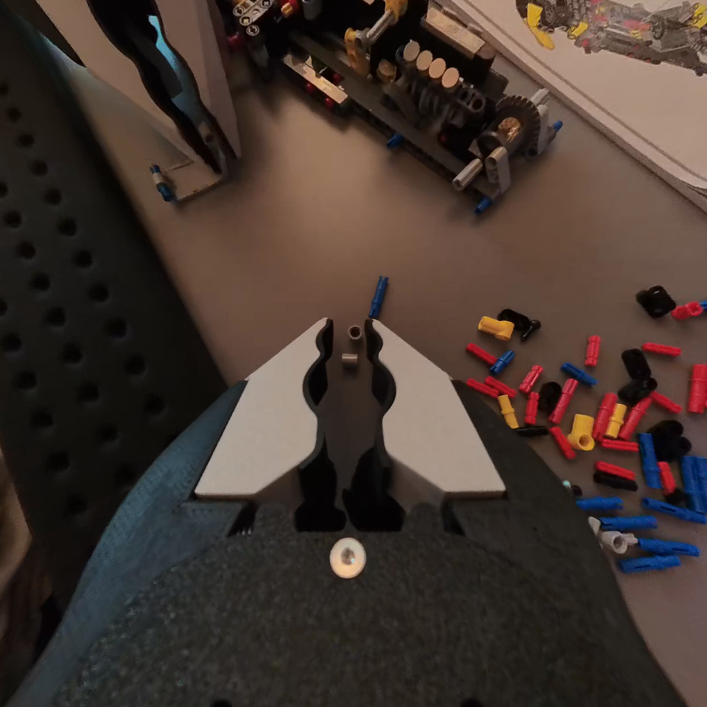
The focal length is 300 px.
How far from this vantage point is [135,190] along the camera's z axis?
0.182 metres

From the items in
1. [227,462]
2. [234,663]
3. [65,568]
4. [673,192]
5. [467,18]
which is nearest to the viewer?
[234,663]

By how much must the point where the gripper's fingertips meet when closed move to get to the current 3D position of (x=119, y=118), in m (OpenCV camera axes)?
(-0.151, -0.137, 0.040)

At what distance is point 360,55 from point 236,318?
0.167m

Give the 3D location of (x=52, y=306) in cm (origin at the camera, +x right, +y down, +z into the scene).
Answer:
(-14.9, -2.3, 14.7)

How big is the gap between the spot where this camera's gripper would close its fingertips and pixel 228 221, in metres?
0.099

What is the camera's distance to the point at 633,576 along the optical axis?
13.1 cm

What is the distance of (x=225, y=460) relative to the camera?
70 mm

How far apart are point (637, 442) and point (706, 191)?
0.139 meters

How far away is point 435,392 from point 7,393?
0.195 m

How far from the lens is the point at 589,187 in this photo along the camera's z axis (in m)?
0.168

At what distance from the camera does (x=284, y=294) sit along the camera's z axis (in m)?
0.165

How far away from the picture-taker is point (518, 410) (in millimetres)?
147

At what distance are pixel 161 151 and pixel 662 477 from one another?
0.324 meters

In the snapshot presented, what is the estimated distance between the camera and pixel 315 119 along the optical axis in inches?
7.31

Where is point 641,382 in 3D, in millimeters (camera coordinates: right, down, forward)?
(138, 14, 142)

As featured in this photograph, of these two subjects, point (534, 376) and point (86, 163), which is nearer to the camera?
point (534, 376)

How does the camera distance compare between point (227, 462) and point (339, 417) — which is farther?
point (339, 417)

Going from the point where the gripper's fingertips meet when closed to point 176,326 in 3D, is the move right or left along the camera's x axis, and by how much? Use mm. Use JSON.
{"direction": "left", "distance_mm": 87}

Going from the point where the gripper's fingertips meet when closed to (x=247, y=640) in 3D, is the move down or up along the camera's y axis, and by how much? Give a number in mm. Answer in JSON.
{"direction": "down", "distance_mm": 55}

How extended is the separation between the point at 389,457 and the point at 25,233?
217 millimetres

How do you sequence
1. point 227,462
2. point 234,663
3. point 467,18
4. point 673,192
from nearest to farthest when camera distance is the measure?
1. point 234,663
2. point 227,462
3. point 673,192
4. point 467,18

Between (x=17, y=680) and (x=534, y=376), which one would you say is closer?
(x=534, y=376)

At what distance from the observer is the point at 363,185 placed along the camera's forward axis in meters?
0.176

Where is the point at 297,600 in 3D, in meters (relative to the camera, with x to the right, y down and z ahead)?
(-0.008, 0.037, 0.045)

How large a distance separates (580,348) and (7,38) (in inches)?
15.03

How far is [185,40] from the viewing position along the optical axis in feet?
0.457
